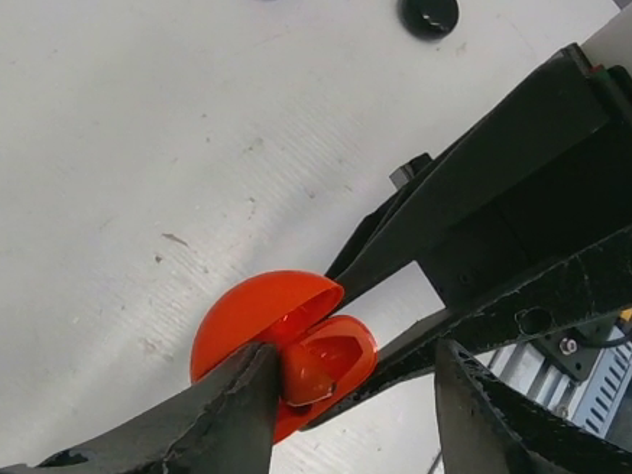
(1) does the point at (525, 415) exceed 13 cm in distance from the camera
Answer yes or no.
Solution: No.
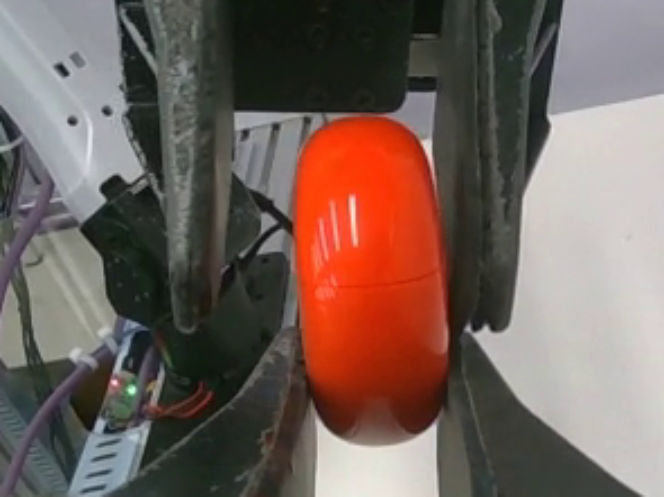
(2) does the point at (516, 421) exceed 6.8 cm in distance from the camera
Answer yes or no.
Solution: Yes.
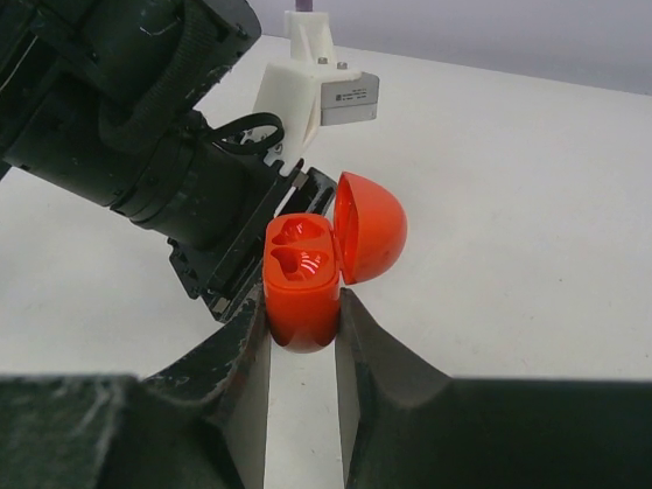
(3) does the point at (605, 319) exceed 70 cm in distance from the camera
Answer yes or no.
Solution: No.
